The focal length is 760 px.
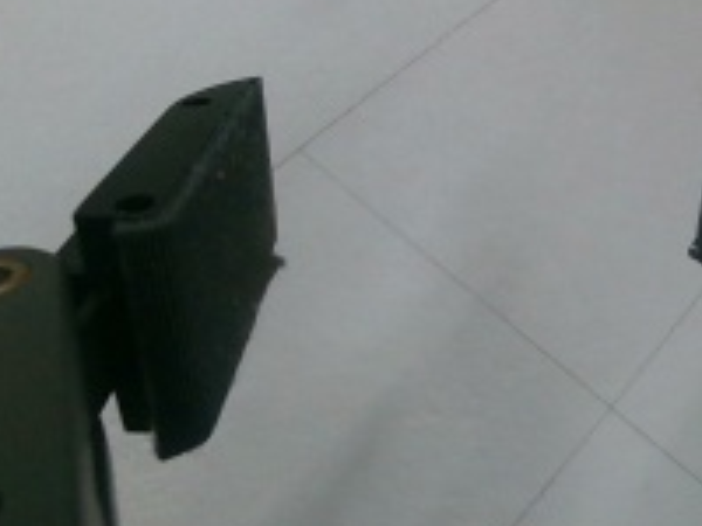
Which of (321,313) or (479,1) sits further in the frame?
(479,1)

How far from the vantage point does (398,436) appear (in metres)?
0.151

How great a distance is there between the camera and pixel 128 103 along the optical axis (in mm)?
196

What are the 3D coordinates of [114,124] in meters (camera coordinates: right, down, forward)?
(-0.057, -0.034, 0.193)

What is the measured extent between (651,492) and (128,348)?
0.104m

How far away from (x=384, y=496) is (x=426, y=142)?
0.274 ft

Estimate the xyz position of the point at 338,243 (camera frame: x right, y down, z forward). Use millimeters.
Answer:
(-2, -4, 172)

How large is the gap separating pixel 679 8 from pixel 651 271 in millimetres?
85

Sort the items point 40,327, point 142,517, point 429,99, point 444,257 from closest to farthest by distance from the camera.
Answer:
1. point 40,327
2. point 142,517
3. point 444,257
4. point 429,99

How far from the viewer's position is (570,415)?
15.0 centimetres

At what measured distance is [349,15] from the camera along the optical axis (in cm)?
20.7

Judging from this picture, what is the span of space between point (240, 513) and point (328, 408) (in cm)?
2.5

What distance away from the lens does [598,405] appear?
15.1 centimetres

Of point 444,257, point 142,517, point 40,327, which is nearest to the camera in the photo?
point 40,327

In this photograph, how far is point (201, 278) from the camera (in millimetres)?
90

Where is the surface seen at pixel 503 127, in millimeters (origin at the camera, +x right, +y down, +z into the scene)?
(38, -34, 185)

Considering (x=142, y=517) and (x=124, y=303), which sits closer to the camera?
(x=124, y=303)

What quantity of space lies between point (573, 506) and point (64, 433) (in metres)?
0.106

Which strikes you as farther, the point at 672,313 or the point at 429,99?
the point at 429,99

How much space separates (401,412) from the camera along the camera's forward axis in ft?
0.503

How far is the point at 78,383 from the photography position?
0.072m

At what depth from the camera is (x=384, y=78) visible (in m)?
0.195

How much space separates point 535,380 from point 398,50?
0.095 meters
